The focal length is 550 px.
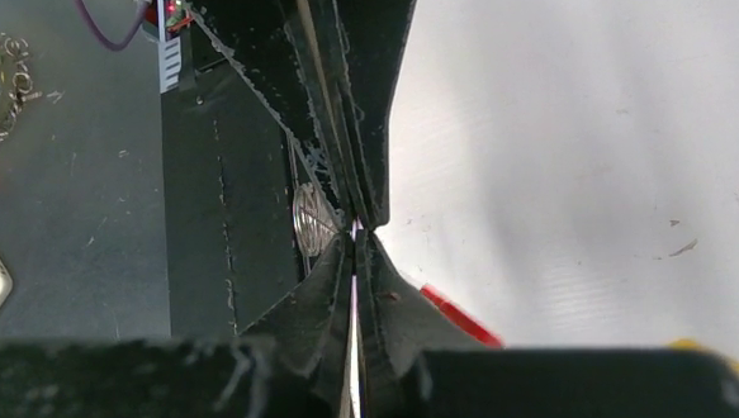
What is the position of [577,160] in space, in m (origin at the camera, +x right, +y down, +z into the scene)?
(0.137, -0.032, 0.362)

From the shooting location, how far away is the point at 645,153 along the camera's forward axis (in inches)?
13.65

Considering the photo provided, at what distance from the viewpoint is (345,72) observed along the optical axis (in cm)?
10.3

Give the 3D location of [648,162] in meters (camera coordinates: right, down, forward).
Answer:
(0.176, -0.029, 0.345)

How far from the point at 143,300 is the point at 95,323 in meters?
0.061

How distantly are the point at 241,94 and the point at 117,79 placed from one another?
170 mm

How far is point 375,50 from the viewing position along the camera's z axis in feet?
0.327

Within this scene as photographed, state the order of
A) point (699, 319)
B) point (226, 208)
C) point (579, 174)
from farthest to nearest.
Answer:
1. point (226, 208)
2. point (579, 174)
3. point (699, 319)

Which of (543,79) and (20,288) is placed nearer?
(543,79)

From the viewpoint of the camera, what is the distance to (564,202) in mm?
360

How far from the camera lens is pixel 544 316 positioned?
352 mm

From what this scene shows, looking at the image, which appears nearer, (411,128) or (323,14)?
(323,14)

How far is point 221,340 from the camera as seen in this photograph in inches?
17.47

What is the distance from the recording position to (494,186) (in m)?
0.381

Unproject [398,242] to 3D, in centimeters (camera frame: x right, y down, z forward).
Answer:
(2.1, 2.4, 40.0)

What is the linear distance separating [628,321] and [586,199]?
78 millimetres

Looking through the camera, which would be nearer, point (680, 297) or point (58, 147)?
point (680, 297)

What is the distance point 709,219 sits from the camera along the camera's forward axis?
0.326m

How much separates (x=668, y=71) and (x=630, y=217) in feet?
0.325

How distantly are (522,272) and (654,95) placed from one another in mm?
143

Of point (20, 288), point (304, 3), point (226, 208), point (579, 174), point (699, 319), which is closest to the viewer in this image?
point (304, 3)

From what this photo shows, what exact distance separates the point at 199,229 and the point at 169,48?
0.196 m

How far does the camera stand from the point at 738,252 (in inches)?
12.51
